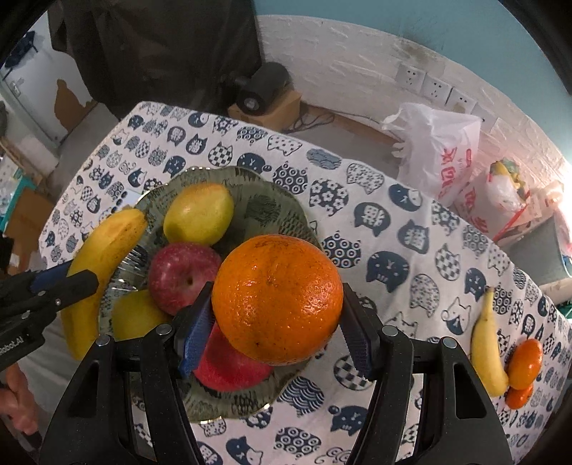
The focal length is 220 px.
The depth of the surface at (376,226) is 20.5 cm.
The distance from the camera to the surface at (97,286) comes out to 12.0 cm.
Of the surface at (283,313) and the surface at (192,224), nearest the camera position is the surface at (283,313).
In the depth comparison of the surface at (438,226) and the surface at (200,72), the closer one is the surface at (438,226).
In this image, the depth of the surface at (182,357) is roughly 6.4 cm.
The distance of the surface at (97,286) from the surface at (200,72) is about 67.6 cm.
